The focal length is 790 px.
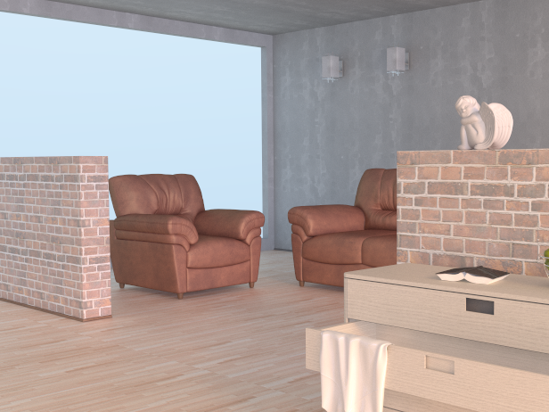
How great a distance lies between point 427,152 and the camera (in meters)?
3.09

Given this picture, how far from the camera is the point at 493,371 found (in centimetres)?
214

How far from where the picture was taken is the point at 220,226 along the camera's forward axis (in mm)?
6467

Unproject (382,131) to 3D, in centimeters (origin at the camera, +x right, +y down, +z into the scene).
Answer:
(110, -75, 796)

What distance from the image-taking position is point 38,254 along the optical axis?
5.57 m

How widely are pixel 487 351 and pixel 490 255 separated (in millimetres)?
462

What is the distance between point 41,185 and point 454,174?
337 centimetres

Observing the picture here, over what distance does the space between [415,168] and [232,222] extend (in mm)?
3383

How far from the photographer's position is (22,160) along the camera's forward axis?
224 inches

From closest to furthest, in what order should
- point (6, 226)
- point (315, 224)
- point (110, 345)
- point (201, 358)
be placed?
1. point (201, 358)
2. point (110, 345)
3. point (6, 226)
4. point (315, 224)

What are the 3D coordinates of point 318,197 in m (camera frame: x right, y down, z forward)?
(0.49, -0.09, 8.68)

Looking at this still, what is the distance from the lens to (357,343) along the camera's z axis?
250cm

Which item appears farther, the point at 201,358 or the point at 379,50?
the point at 379,50

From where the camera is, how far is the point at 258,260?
6424 mm

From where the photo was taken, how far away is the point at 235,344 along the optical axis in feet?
14.5

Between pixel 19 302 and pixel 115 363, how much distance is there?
2.03m

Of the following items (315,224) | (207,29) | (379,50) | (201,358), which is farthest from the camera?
(207,29)

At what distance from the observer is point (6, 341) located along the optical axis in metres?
4.62

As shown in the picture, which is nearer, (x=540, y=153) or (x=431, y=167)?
(x=540, y=153)

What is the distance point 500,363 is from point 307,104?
645cm

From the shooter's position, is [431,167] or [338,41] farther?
[338,41]

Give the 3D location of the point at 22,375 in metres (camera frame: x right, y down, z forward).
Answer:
(-1.20, 0.81, 3.88)

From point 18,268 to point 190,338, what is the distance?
1.82 meters
